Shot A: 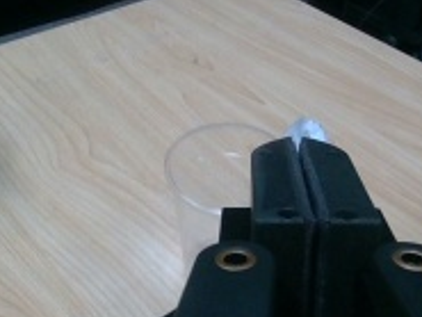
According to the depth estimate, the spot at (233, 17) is 584 mm from the camera.
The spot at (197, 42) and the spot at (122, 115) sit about 147 mm from each other.
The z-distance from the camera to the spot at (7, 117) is 431 mm.
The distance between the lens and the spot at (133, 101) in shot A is 455 mm.
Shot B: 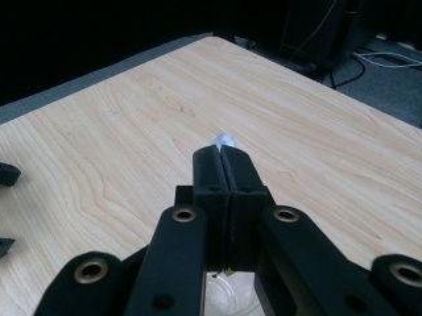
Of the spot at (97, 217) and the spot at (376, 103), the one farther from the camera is the spot at (376, 103).
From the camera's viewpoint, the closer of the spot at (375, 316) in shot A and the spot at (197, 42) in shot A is the spot at (375, 316) in shot A.
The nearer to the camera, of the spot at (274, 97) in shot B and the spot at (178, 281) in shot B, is the spot at (178, 281) in shot B.
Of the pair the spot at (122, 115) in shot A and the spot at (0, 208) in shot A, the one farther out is the spot at (122, 115) in shot A.
